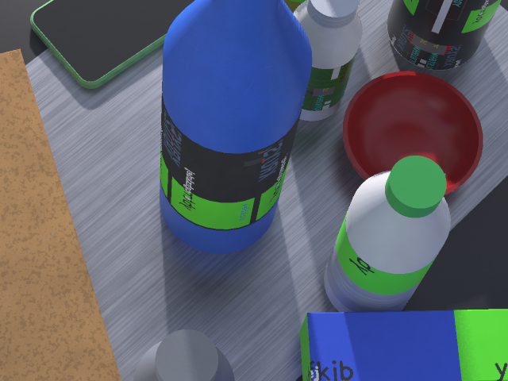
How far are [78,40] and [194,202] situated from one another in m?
0.17

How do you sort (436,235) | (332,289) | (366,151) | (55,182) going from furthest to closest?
(366,151) → (332,289) → (55,182) → (436,235)

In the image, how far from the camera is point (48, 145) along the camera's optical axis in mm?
713

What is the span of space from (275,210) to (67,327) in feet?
0.53

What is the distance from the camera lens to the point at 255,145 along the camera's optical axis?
2.069 feet

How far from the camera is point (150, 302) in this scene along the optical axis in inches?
29.78

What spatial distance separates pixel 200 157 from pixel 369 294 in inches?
5.50

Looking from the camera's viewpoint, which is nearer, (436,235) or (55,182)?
(436,235)

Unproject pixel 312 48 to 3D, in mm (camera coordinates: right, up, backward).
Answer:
(35, 86, -735)

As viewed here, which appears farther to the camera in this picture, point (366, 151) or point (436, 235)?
point (366, 151)

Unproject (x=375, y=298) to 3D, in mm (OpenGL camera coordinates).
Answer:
(72, -63, -717)

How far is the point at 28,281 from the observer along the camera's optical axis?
26.75 inches

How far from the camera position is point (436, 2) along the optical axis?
0.76 metres

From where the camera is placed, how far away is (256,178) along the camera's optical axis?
0.67 metres

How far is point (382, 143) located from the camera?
808 mm

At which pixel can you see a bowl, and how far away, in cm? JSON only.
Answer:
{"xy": [413, 126], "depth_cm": 81.5}

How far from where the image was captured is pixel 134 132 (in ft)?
2.63

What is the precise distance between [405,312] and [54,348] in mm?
208
